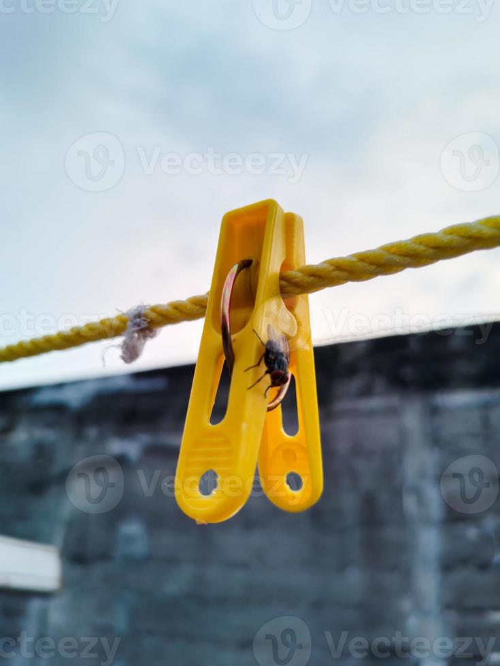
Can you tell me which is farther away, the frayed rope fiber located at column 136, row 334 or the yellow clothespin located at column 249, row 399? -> frayed rope fiber
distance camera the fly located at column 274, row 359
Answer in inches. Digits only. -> 5.0
